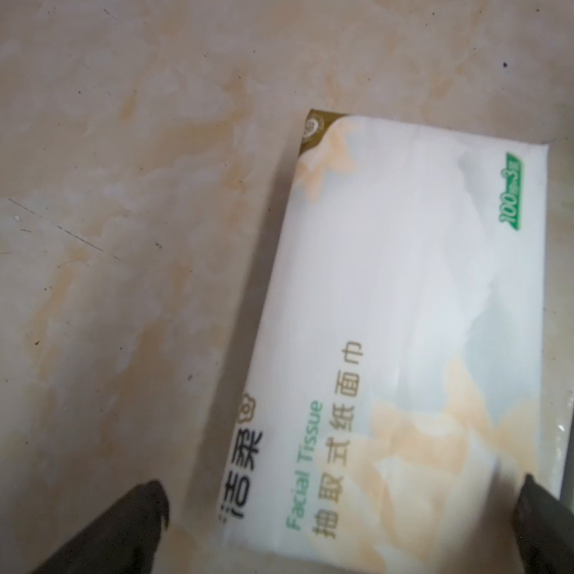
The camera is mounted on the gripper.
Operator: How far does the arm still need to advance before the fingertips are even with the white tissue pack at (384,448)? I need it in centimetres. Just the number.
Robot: 0.7
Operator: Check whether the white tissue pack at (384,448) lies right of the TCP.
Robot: yes
